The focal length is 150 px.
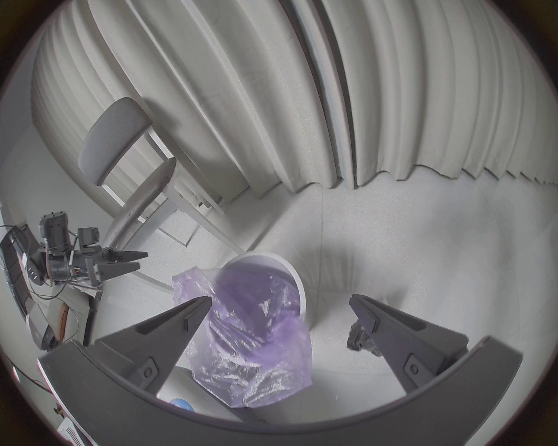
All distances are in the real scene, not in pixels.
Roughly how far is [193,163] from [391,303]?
3.233ft

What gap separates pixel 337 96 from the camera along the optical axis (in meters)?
0.332

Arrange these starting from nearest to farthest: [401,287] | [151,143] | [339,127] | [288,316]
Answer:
[288,316] < [401,287] < [339,127] < [151,143]

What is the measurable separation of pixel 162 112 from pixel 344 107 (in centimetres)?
72.0

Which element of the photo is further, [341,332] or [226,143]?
[226,143]

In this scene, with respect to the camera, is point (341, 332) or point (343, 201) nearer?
point (341, 332)

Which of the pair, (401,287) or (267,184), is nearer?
(401,287)

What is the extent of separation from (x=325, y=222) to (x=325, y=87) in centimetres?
47.1

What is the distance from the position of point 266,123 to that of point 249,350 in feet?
2.063

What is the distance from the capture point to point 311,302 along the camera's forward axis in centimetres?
43.8

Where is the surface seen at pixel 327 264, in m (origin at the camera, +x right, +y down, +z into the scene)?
(0.165, 0.139, 0.488)

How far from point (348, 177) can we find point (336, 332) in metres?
0.554

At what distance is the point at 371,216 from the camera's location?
1.691 ft

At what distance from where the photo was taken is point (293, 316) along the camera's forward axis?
0.216 metres

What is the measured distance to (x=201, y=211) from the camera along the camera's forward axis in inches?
39.95

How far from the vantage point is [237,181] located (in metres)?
0.848

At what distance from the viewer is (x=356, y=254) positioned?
46.4cm

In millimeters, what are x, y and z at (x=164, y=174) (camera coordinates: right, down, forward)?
(-299, -127, 326)

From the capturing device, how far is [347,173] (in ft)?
1.816

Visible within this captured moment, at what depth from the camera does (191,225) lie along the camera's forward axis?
3.161 feet

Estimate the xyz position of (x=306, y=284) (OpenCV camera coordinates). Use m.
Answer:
(0.094, 0.202, 0.475)

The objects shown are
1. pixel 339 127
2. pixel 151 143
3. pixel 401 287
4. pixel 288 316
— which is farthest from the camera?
pixel 151 143

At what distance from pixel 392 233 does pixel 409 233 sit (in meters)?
0.063
